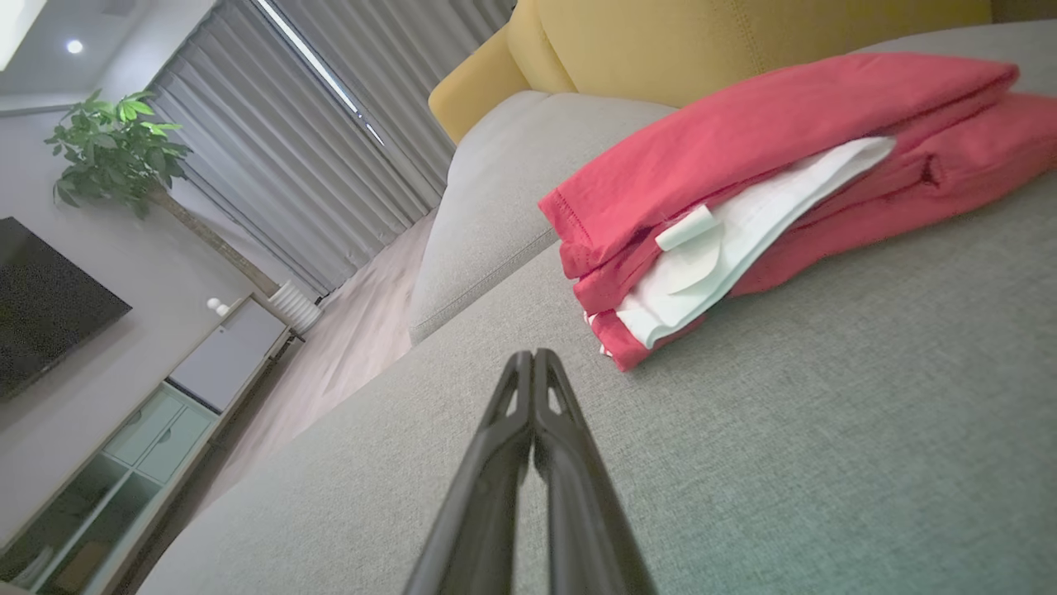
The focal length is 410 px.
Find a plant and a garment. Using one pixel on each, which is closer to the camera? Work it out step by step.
Plant: pixel (116, 149), depth ≈ 240.5 cm
Garment: pixel (792, 174), depth ≈ 17.4 cm
Compare the depths: 17.4 < 240.5
Closer to the camera: garment
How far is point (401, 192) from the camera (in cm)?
358.9
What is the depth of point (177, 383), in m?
2.035
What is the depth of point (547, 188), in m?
0.600
